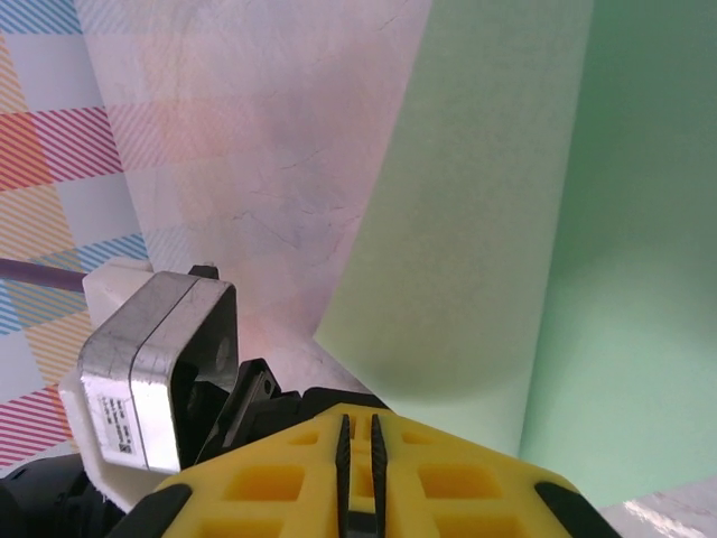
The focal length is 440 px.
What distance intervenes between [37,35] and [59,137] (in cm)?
11.7

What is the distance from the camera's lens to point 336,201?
194 mm

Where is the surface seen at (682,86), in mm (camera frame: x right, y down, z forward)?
(65, -36, 86)

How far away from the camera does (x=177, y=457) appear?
4.35 inches

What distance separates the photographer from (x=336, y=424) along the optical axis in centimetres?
8.3

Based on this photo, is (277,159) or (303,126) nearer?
(303,126)

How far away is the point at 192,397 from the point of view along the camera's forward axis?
11.6 centimetres

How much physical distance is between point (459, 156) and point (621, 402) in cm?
8.1

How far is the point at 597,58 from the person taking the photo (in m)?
0.096

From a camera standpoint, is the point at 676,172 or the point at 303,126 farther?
the point at 303,126

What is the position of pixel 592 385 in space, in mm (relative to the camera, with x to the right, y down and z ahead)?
(66, 32, 121)

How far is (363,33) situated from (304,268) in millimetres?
123

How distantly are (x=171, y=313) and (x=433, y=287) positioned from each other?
8.7 centimetres

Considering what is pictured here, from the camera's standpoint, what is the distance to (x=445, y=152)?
0.448ft

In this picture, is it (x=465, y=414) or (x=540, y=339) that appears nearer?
(x=540, y=339)

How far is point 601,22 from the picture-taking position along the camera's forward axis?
0.093 metres

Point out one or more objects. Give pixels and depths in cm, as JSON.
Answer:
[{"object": "green paper", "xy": [504, 224], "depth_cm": 12.6}]

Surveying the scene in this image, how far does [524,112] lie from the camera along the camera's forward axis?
0.113 m
